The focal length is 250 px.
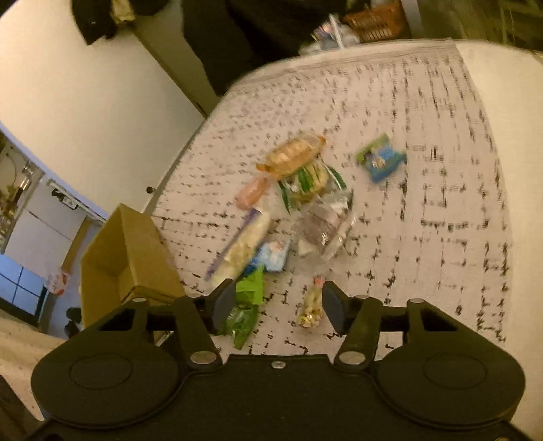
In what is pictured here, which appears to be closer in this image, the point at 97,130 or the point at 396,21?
the point at 396,21

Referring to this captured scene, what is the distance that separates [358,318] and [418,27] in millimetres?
756

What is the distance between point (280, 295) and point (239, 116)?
0.408 metres

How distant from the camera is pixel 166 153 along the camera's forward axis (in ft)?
4.748

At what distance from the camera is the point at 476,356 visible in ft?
0.145

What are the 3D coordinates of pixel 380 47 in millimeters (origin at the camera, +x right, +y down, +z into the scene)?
(218, -378, 416)

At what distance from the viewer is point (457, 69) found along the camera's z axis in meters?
0.284

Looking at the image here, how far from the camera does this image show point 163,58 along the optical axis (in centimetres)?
122.2

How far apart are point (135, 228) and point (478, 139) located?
49.2 centimetres

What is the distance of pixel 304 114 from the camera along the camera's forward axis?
1.346 feet

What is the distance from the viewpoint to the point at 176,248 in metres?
0.409

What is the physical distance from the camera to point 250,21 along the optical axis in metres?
0.472

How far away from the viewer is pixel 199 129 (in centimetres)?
160.7

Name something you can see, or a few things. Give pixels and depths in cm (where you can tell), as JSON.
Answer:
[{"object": "small yellow candy packet", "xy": [311, 305], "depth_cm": 22.2}, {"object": "clear packet", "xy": [325, 223]}, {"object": "blue-green packet", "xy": [379, 161], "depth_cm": 25.7}]

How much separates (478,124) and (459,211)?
139 mm

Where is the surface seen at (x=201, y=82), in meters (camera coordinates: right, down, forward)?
(-0.486, -0.879, 1.359)

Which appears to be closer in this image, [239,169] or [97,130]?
[239,169]

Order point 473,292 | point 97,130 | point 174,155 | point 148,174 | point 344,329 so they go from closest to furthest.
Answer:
point 344,329
point 473,292
point 97,130
point 148,174
point 174,155
